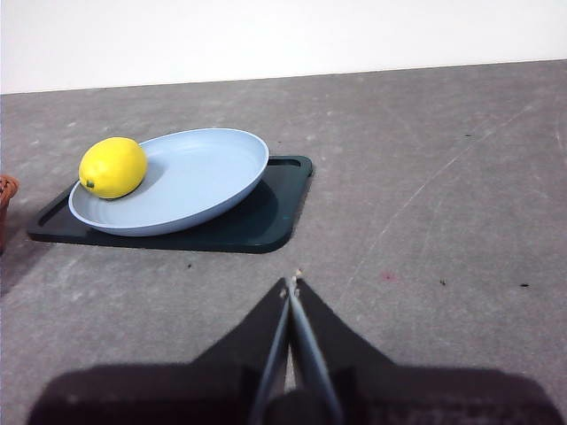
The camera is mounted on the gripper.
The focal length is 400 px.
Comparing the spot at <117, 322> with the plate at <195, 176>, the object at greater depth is the plate at <195, 176>.
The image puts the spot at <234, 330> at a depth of 9.3 centimetres.
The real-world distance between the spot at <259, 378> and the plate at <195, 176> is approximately 38.2 centimetres.
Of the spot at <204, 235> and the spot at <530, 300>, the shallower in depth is the spot at <530, 300>.
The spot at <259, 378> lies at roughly 7.4 centimetres from the camera.
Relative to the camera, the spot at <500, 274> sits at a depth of 28.4 centimetres.
